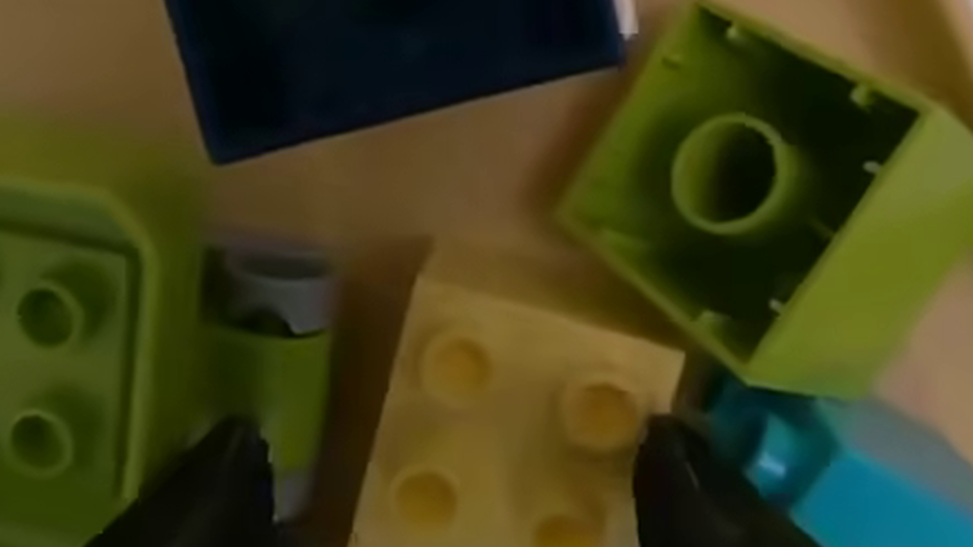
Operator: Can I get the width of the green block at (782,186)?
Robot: 4.0 centimeters.
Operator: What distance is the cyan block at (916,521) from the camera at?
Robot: 8.6 centimeters.
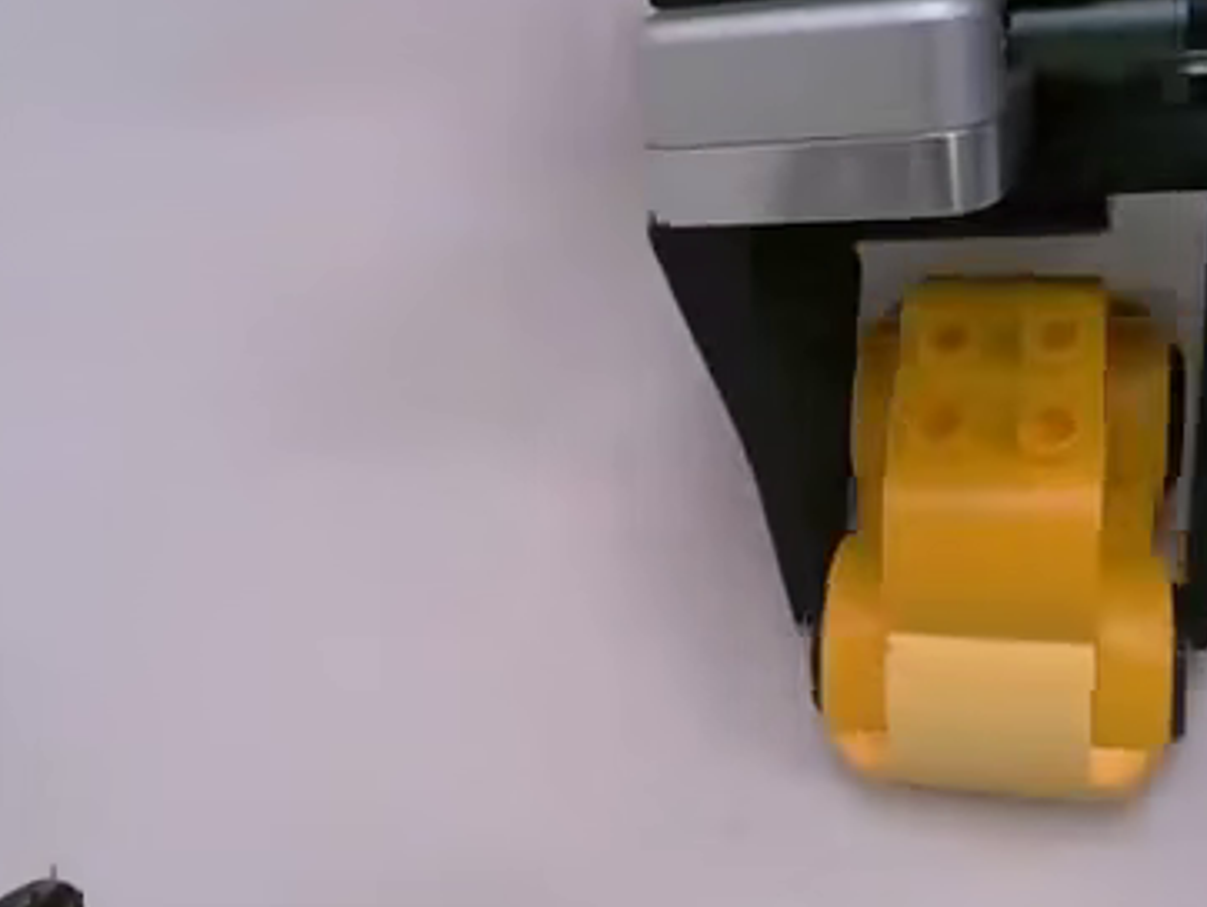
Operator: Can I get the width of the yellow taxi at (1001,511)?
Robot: 5.3 centimeters.
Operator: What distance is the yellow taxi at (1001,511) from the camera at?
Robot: 19.3 centimeters.
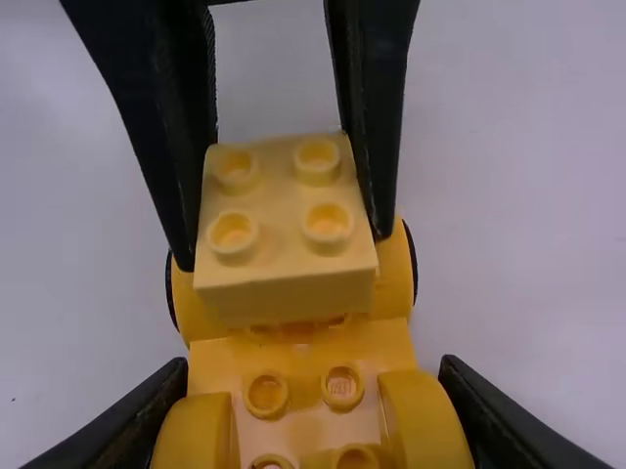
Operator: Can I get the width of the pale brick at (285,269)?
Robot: 3.3 centimeters.
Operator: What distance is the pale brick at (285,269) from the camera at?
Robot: 6.9 centimeters.
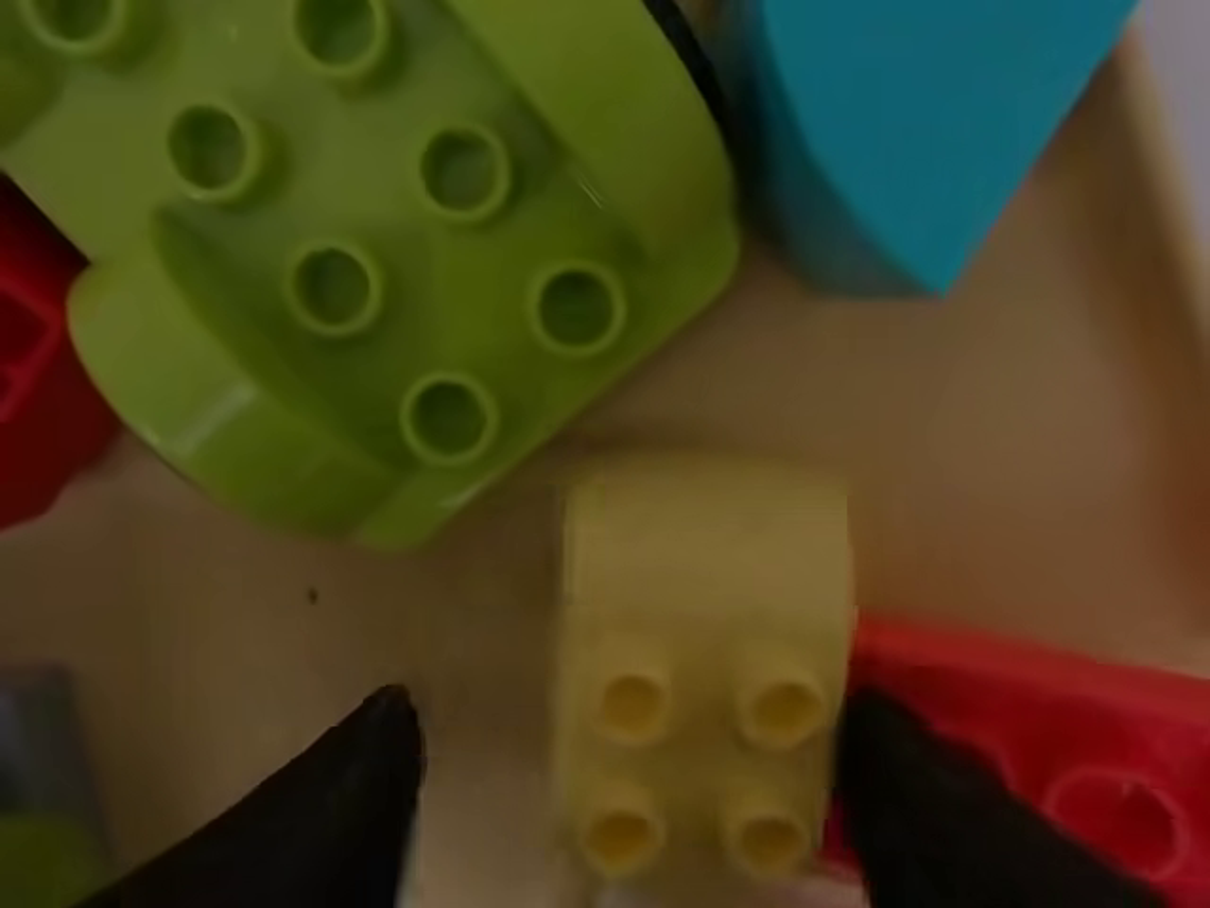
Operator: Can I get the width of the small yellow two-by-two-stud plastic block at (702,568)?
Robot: 3.2 centimeters.
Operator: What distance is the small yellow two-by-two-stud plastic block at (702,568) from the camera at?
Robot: 7.9 centimeters.
